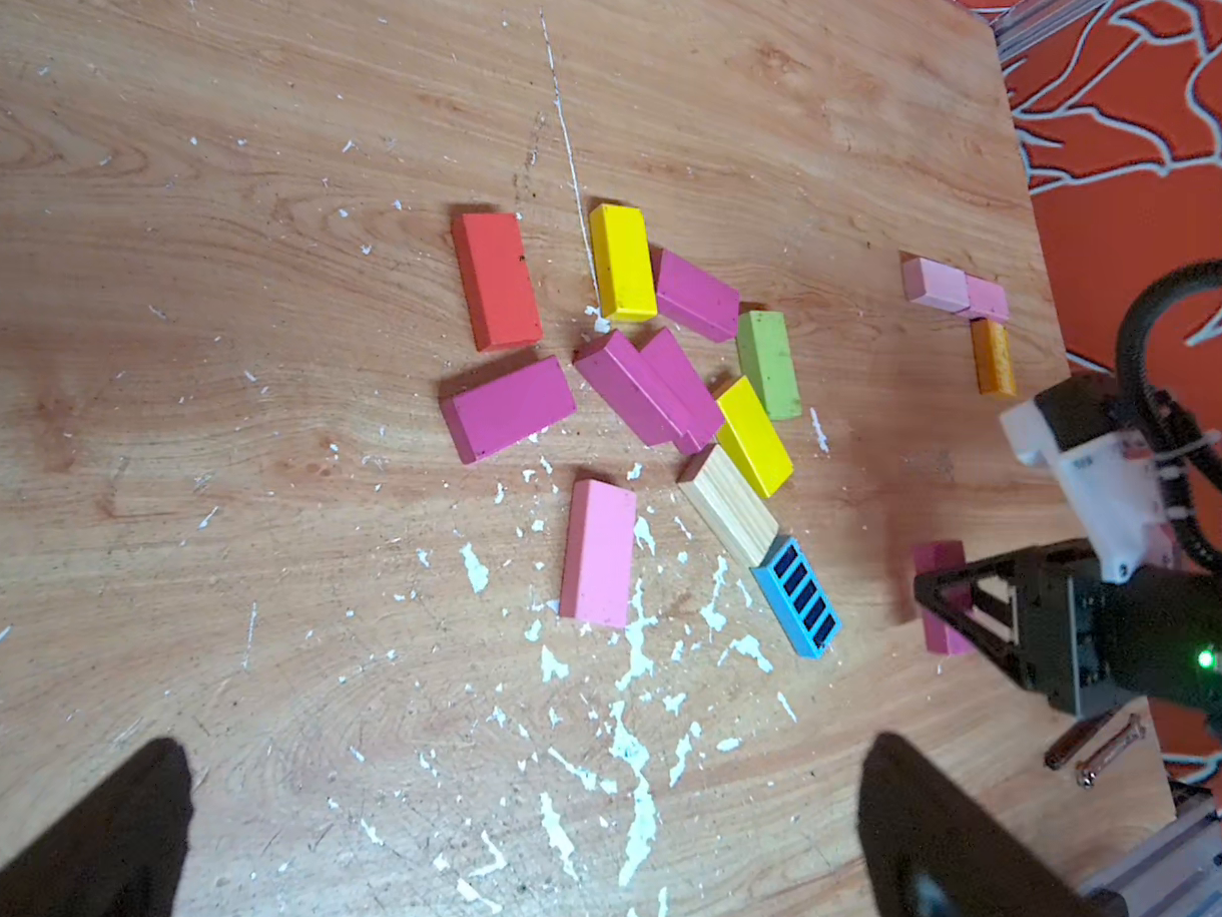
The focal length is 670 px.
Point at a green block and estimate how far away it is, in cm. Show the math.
Location: (764, 327)
Opposite edges: (756, 310), (778, 420)
Apparent size = √((778 - 756)² + (420 - 310)²) = 112 px
True size ≈ 6.2 cm
Depth = focal length × true size / apparent size = 670 × 6.2 / 112 = 37.1 cm
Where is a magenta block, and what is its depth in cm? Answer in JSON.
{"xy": [524, 402], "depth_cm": 30.5}
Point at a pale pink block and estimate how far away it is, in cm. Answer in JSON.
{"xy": [597, 581], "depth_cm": 30.6}
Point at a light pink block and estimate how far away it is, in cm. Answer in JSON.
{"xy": [931, 281], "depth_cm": 50.5}
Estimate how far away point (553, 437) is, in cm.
32.7
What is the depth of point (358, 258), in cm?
29.6
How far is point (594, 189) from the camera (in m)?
0.38
